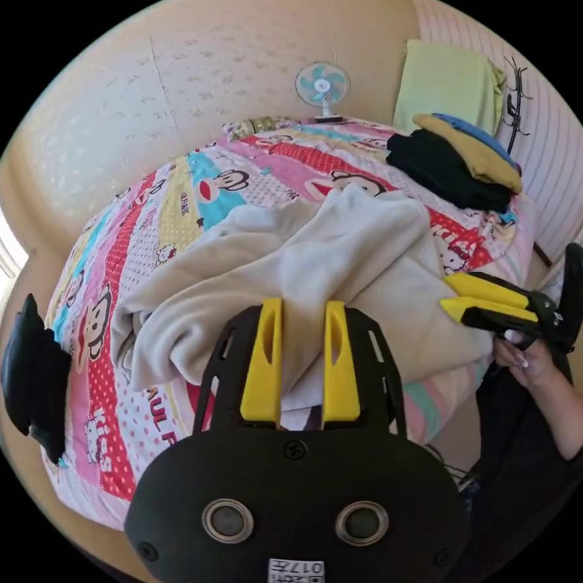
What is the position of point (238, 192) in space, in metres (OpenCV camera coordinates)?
(-0.156, -0.286, 0.492)

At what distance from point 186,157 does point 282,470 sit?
64.35 inches

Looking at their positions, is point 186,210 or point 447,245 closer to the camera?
point 447,245

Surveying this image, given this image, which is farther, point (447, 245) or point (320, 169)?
point (320, 169)

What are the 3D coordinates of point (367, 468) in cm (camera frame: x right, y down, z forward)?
(2.1, 5.1, 3.5)

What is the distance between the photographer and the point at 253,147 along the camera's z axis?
86.6 centimetres

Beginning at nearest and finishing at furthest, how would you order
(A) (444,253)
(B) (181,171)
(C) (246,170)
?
(A) (444,253), (C) (246,170), (B) (181,171)

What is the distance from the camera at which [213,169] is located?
0.699 meters

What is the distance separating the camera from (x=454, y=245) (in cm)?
26.4

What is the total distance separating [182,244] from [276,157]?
0.549 meters

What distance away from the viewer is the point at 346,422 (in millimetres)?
56

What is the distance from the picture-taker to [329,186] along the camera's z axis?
45.2 cm

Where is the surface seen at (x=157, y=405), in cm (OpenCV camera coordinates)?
(-18.3, 14.8, 18.4)

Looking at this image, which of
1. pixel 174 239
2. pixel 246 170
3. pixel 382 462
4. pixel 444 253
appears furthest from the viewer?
pixel 246 170

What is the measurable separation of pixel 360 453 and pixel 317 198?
0.476 m

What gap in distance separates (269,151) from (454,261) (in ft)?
2.917

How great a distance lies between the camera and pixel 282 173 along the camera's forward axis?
0.546 m

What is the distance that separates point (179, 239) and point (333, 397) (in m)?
0.470

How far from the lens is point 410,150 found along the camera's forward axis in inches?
17.57

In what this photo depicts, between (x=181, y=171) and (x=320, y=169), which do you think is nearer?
(x=320, y=169)

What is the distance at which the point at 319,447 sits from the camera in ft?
0.141

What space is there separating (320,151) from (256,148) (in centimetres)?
42.2

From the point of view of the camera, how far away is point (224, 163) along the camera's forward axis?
0.724 meters
